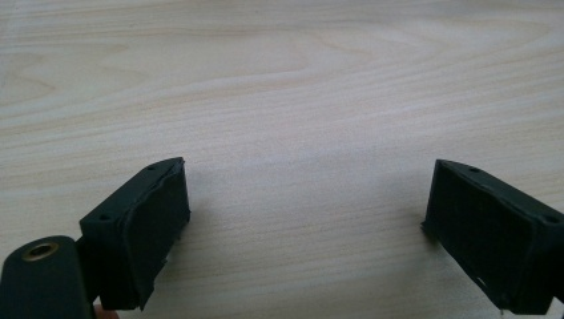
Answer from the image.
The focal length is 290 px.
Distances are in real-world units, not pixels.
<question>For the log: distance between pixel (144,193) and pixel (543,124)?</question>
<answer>15.4 centimeters</answer>
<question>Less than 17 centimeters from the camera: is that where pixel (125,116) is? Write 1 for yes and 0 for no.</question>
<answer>1</answer>
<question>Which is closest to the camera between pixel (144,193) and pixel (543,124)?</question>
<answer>pixel (144,193)</answer>
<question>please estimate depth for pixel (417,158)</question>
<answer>11.3 centimeters</answer>
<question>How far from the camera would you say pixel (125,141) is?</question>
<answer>11.7 centimeters</answer>
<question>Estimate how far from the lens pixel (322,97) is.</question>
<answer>12.7 centimeters</answer>
